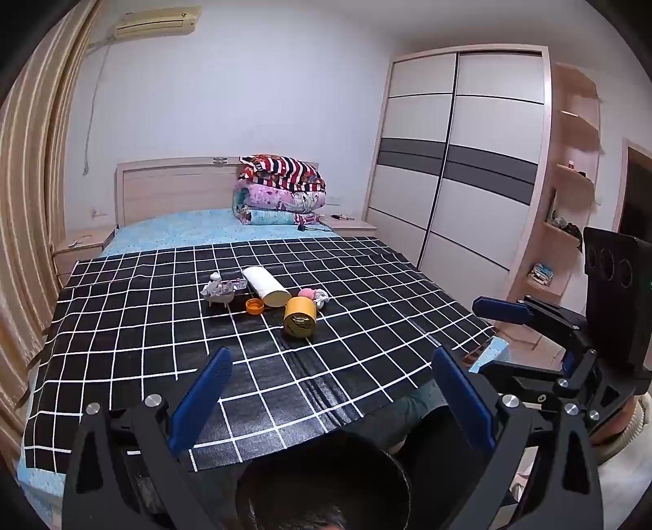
[request] Out of pixel [192, 90] and pixel [443, 352], which is closer in?
[reply] pixel [443, 352]
[request] Out of pixel [381, 424] and pixel [386, 143], which is closer in?
[reply] pixel [381, 424]
[request] Out of pixel [224, 144] and pixel [121, 317], which is closer in?
[reply] pixel [121, 317]
[request] What's the depth of pixel [435, 80] in this frame, in meters?
[reply] 1.60
